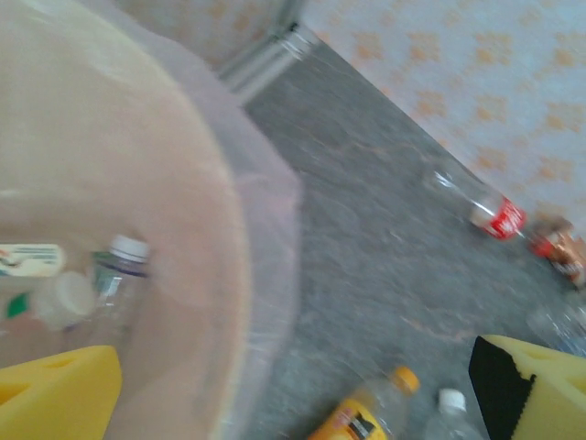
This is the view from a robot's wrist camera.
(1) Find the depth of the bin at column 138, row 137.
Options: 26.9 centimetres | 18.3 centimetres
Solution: 18.3 centimetres
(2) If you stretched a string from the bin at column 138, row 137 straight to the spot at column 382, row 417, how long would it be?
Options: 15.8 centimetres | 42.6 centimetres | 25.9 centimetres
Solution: 42.6 centimetres
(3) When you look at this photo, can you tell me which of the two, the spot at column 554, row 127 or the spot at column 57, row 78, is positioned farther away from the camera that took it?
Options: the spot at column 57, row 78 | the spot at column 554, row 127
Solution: the spot at column 554, row 127
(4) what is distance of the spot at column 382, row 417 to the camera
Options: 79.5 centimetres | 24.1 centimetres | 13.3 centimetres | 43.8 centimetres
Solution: 43.8 centimetres
